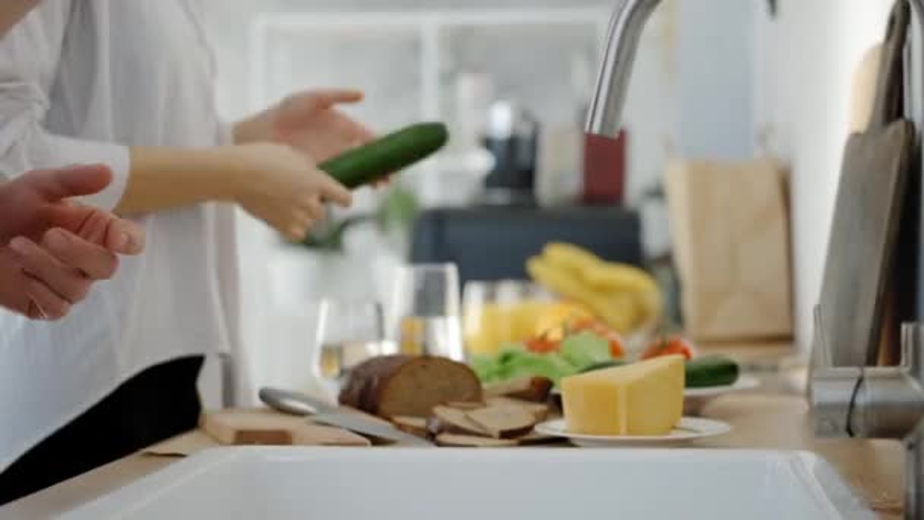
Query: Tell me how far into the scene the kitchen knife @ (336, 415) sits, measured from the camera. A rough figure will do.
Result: 2.3 m
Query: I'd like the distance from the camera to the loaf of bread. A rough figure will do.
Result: 2.4 m
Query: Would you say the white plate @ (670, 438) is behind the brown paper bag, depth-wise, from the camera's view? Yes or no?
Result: No
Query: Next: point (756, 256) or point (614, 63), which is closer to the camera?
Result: Point (614, 63)
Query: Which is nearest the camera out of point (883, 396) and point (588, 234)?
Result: Point (883, 396)
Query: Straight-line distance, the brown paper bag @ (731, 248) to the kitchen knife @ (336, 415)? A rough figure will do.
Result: 1.5 m
